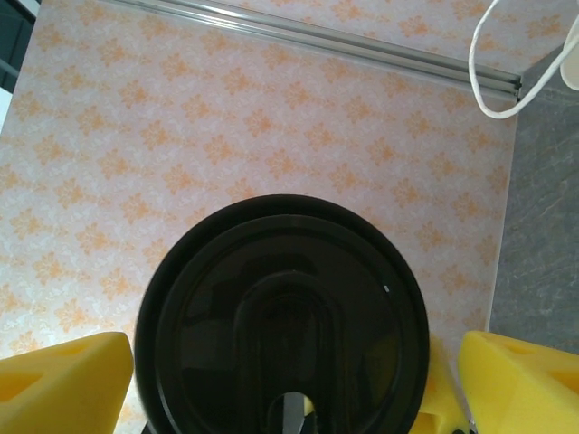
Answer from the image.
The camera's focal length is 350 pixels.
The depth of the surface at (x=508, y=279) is 56.4 cm.
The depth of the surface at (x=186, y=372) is 10.1 cm.
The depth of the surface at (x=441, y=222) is 68.3 cm.
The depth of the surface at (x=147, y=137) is 66.6 cm.
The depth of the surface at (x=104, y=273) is 63.7 cm.
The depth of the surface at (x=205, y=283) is 10.1 cm.
